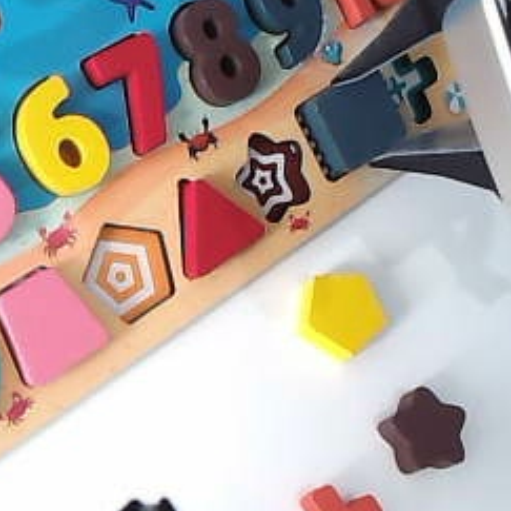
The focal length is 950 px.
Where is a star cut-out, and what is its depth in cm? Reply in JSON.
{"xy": [421, 434], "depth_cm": 37.2}
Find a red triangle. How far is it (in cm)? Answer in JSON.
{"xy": [219, 230], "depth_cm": 35.7}
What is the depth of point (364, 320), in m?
0.38
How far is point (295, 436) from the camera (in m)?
0.37
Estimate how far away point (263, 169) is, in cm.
37.8
